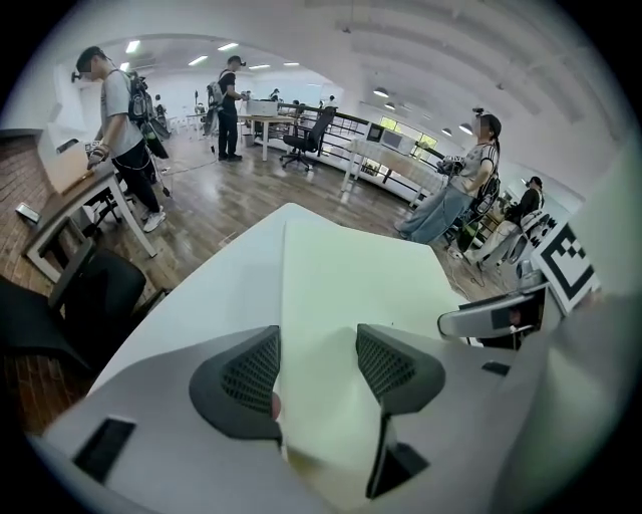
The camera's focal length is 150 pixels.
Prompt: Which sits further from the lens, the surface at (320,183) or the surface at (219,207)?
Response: The surface at (320,183).

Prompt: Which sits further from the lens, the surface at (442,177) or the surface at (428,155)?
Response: The surface at (428,155).

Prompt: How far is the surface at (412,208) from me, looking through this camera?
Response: It's roughly 2.43m from the lens.

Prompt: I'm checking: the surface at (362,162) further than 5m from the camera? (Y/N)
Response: N

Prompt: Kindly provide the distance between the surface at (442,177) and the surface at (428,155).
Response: I get 1.01m.

